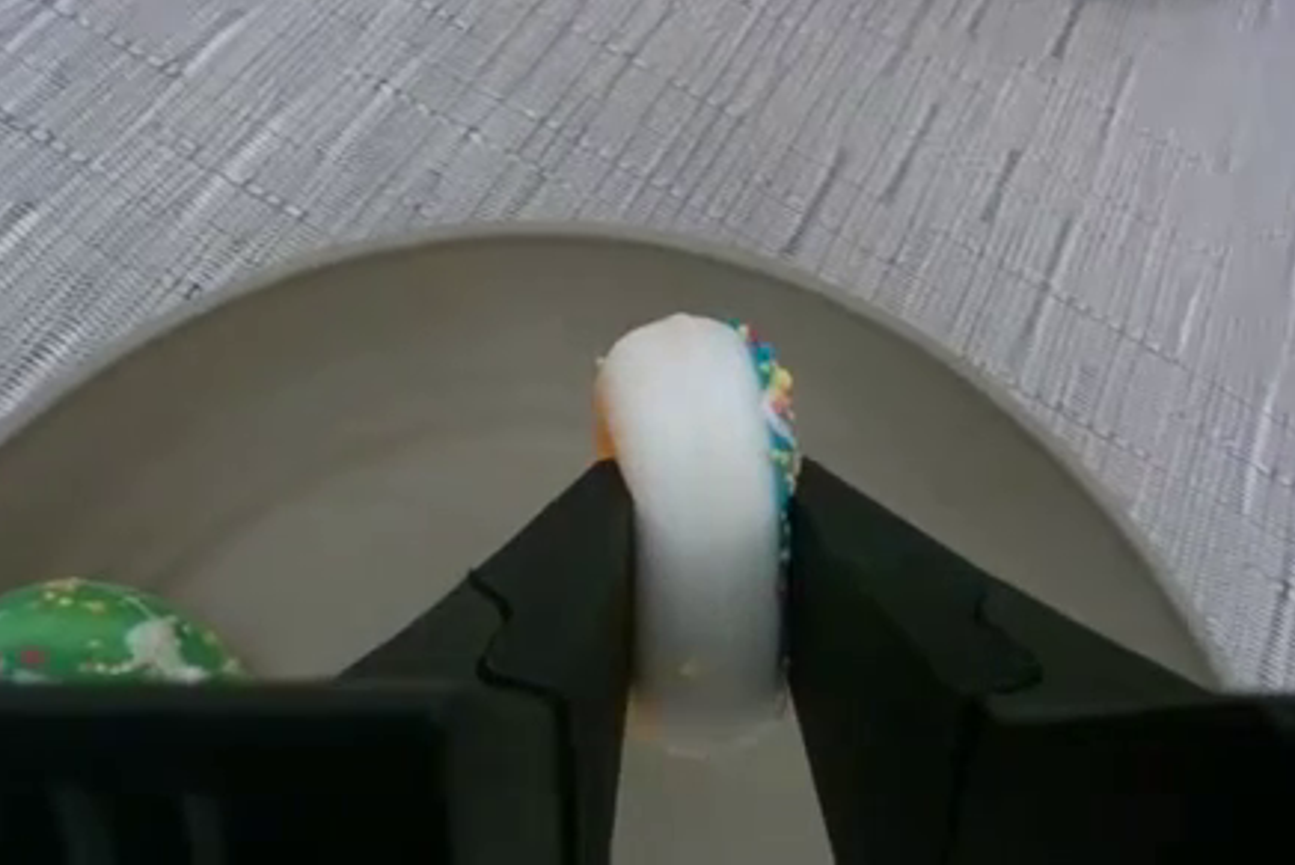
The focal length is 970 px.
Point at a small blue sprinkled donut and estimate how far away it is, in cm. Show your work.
Location: (693, 494)
Opposite edges: (684, 312), (733, 744)
Apparent size = √((733 - 684)² + (744 - 312)²) = 435 px
True size ≈ 4.4 cm
Distance from the camera = focal length × true size / apparent size = 970 × 4.4 / 435 = 9.8 cm
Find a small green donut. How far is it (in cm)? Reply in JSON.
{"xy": [63, 634], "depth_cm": 11.7}
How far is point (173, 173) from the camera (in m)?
0.172
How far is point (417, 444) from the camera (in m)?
0.153
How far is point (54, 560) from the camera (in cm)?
12.9
